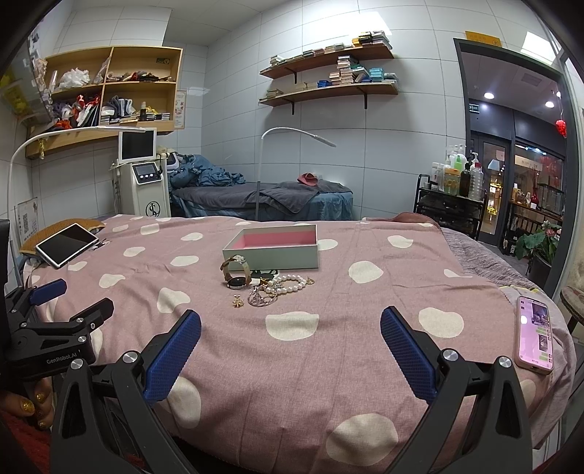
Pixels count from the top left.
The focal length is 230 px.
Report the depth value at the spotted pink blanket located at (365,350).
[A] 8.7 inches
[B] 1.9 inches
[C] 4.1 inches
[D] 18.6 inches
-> [A]
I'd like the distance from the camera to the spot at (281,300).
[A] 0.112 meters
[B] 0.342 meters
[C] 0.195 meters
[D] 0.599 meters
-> [B]
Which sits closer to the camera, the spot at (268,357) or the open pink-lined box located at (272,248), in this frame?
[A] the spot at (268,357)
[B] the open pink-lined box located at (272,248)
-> [A]
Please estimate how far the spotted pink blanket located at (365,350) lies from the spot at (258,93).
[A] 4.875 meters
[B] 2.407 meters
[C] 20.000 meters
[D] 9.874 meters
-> [B]
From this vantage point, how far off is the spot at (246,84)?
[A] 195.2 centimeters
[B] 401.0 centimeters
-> [A]
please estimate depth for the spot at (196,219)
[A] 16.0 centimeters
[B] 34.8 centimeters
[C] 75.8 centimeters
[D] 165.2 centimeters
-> [C]
